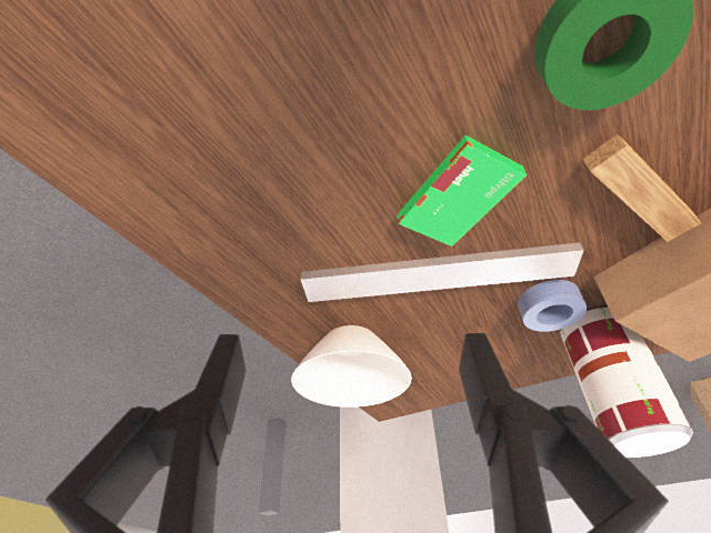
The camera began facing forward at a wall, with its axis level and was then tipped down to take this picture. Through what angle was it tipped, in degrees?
41°.
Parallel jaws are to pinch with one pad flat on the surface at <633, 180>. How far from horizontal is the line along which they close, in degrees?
90°.
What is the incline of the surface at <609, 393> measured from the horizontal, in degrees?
90°.
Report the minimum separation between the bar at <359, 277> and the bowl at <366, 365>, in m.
0.041 m.
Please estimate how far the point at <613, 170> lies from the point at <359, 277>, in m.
0.199 m.
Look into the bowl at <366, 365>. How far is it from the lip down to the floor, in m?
0.045 m.
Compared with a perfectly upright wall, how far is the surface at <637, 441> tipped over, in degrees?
89°.
